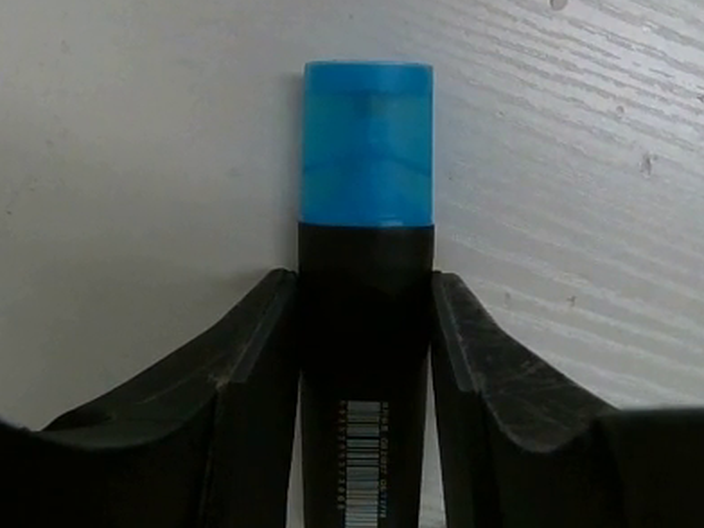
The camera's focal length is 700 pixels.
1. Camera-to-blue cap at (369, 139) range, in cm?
It's 13.4 centimetres away.
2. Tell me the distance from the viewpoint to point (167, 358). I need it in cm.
The camera is 9.9 centimetres from point (167, 358).
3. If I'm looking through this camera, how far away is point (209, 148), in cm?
15.1 centimetres or so.
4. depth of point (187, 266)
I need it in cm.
Maybe 15.5 centimetres.
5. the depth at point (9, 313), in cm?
15.7 centimetres.
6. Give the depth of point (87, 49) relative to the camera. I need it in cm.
14.9 centimetres from the camera.
